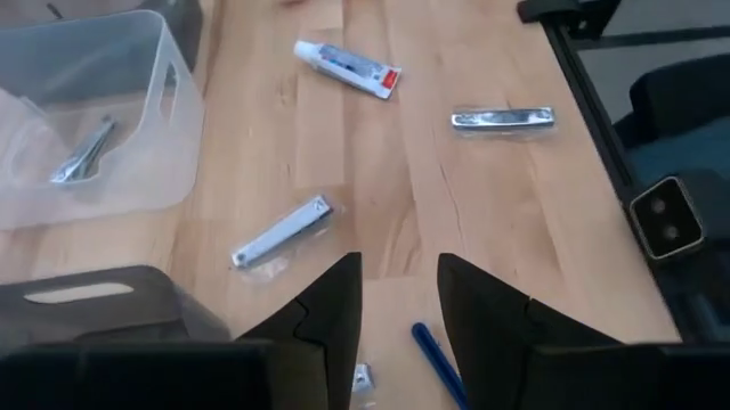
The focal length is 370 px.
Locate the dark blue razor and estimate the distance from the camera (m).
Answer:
(439, 363), 0.227 m

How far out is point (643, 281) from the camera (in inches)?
9.63

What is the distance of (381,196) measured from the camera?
0.947 ft

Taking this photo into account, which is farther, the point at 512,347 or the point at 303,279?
the point at 303,279

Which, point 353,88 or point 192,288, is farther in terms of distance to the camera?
point 353,88

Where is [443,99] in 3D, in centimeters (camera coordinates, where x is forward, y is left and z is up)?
(32.9, -6.7, 9.7)

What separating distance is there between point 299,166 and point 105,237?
163 mm

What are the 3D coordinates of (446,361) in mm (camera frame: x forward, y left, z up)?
(228, -49, -95)

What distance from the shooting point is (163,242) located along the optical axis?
28.4 centimetres

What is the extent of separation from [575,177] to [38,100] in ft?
1.620

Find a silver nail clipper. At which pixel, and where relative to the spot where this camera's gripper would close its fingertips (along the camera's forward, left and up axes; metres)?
[282,231], offset (0.160, 0.073, 0.002)

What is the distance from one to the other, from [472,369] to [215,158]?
0.294 m

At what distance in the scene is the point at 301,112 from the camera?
0.334 meters

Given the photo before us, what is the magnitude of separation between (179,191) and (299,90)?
5.53 inches

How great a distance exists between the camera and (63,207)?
27.9 cm

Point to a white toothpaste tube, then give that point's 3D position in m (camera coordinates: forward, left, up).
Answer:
(348,66), at (0.338, 0.018, 0.131)

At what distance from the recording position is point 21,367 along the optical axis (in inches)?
1.37

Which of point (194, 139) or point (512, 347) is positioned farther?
point (194, 139)

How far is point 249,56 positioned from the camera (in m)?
0.374

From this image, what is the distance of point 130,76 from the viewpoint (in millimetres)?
344
